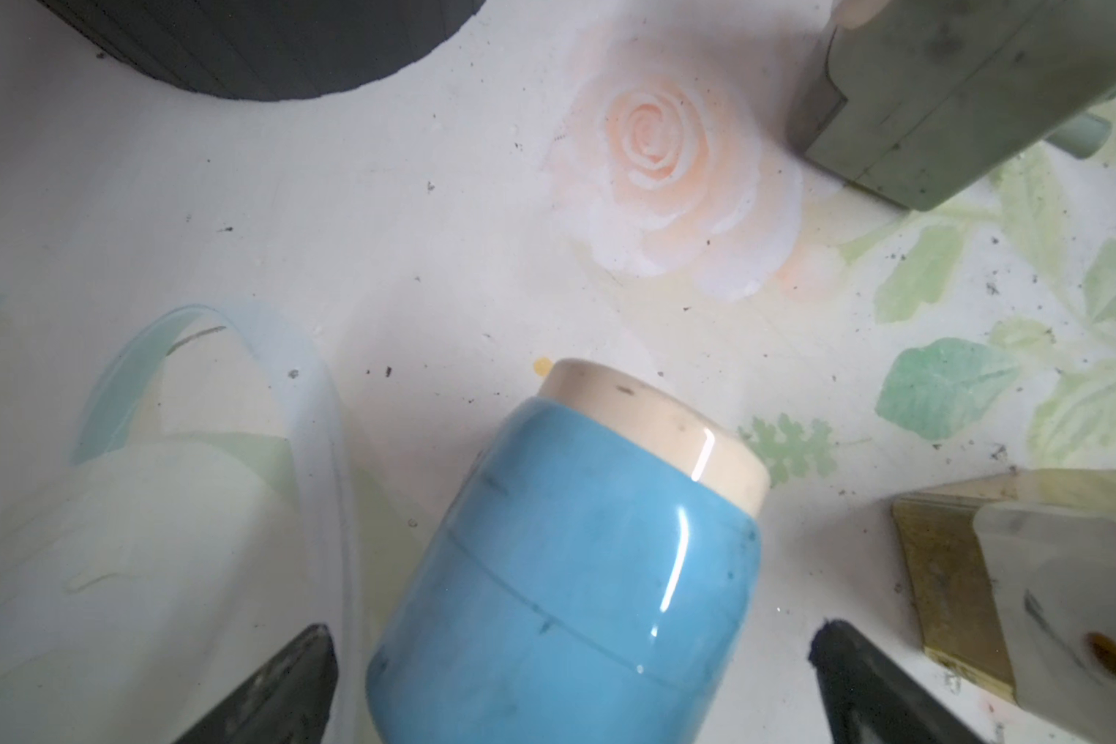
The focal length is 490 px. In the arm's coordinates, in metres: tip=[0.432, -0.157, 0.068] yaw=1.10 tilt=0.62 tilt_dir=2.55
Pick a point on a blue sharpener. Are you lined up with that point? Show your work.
Blue sharpener: pixel (564, 597)
Going straight down, the gripper lands at: (583, 655)
Error right in the image ≈ -0.005 m
Error up in the image ≈ 0.016 m
Image right, in the arm's axes = (cos(yaw), sin(yaw)) = (cos(1.10), sin(1.10)) = (0.454, 0.891)
Image up, in the arm's axes = (-sin(yaw), cos(yaw)) = (-0.891, 0.454)
Move = error right × image right + error up × image up = -0.005 × (0.454, 0.891) + 0.016 × (-0.891, 0.454) = (-0.017, 0.003) m
Target = tip + move = (0.432, -0.157) + (-0.017, 0.003) = (0.415, -0.154) m
Distance to move = √((-0.017)² + 0.003²) = 0.017 m
Lined up (within 0.02 m)? 0.017 < 0.02, so yes
